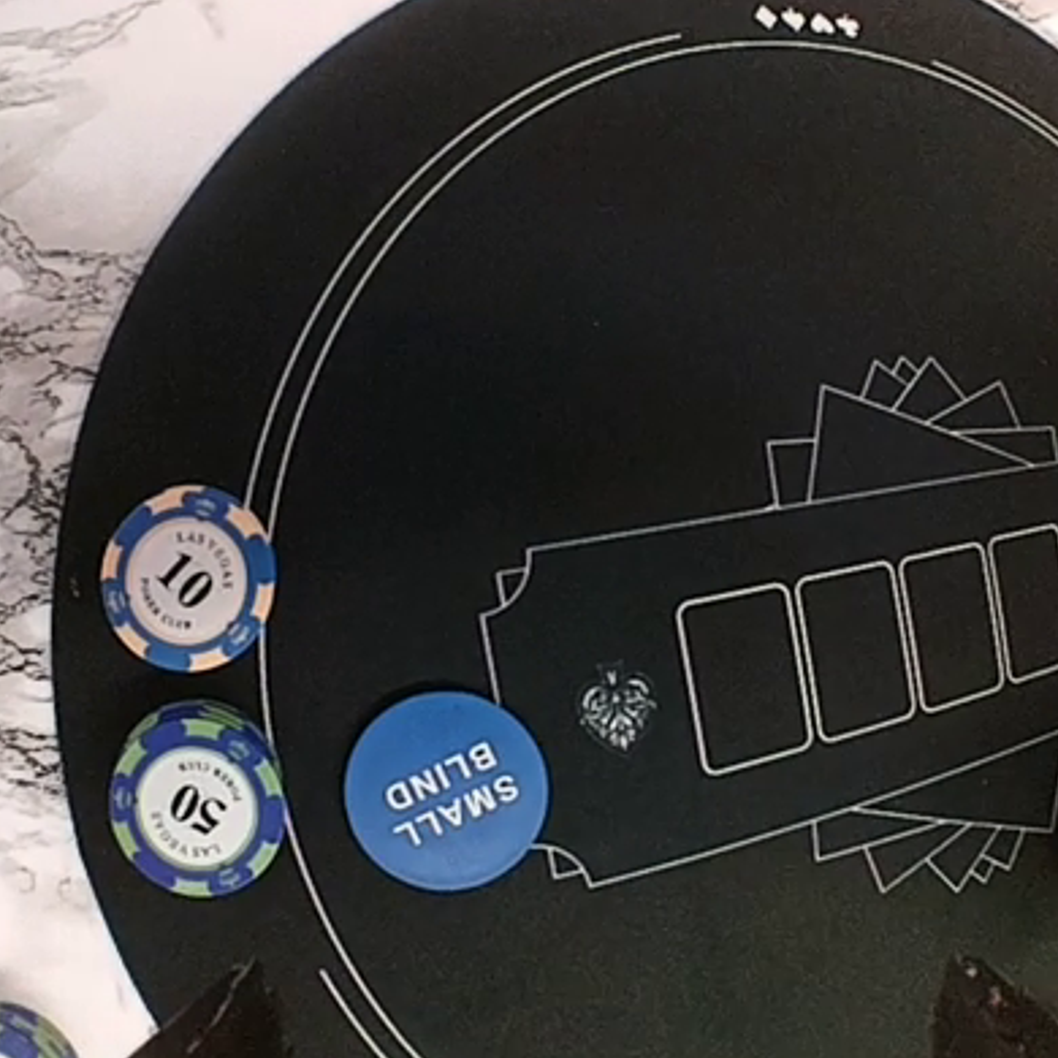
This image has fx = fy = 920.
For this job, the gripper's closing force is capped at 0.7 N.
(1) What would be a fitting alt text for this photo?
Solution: Poker chips and a blue marker rest on a round black poker mat atop a marble-patterned surface.
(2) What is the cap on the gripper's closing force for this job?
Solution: The closing force is capped at 0.7 N.
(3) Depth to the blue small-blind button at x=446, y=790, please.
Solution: 0.21 meters
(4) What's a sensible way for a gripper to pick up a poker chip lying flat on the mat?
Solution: Pinch it gently by its edges
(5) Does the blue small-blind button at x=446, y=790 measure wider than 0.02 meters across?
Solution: Yes
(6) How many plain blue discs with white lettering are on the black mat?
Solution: Just one
